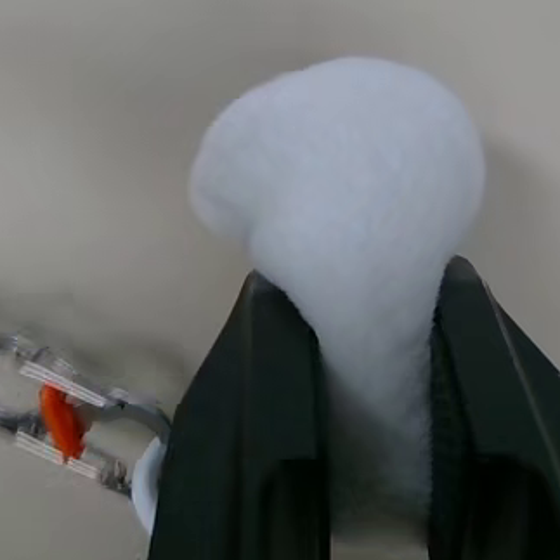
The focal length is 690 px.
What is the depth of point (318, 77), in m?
0.080
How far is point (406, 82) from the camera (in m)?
0.079
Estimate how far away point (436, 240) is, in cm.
7.2
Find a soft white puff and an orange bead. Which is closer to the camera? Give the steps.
Soft white puff: pixel (345, 212), depth: about 6.9 cm
Orange bead: pixel (61, 408), depth: about 10.9 cm
Comparison: 6.9 < 10.9
Closer to the camera: soft white puff
